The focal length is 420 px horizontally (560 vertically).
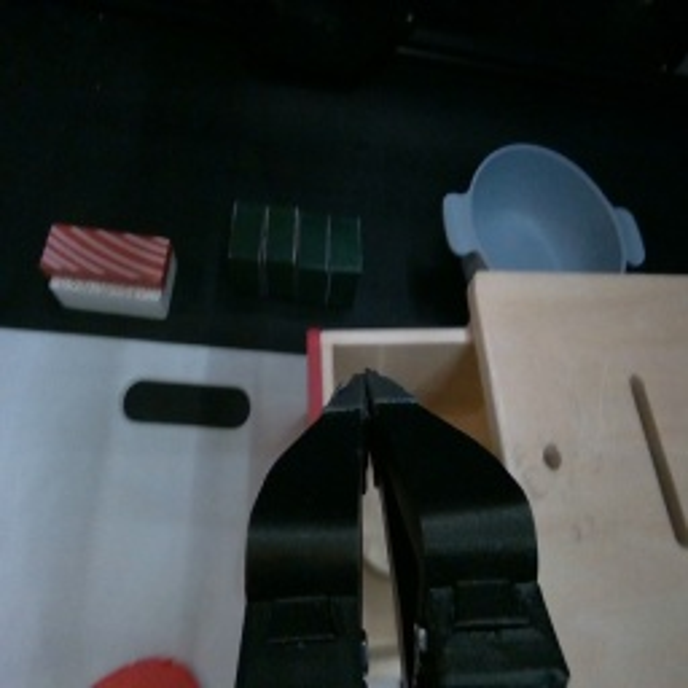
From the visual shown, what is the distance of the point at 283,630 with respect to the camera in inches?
2.71

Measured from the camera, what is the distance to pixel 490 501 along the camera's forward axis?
0.074 meters

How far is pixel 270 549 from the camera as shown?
0.072m

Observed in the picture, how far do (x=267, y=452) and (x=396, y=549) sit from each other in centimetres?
19.1

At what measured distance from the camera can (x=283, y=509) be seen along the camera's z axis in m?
0.075

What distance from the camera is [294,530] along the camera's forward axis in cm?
7.2

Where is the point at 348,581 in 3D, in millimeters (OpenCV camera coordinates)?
(1, 30, 71)

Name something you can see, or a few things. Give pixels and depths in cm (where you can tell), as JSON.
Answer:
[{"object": "bowl", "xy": [546, 210]}, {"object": "white board", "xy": [162, 498], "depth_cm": 27.2}, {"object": "box", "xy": [579, 404]}]

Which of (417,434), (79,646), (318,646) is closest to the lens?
(318,646)

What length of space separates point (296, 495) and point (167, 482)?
229 millimetres

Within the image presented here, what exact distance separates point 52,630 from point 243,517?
0.117 meters

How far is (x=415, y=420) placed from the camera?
0.103 meters

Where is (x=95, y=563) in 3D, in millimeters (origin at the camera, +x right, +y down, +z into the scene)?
(-153, 101, 257)

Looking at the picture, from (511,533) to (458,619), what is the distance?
14mm

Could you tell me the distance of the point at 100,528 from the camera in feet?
0.864

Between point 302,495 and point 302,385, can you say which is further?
point 302,385

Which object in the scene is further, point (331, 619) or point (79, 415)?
point (79, 415)

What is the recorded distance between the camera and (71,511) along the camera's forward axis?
265mm
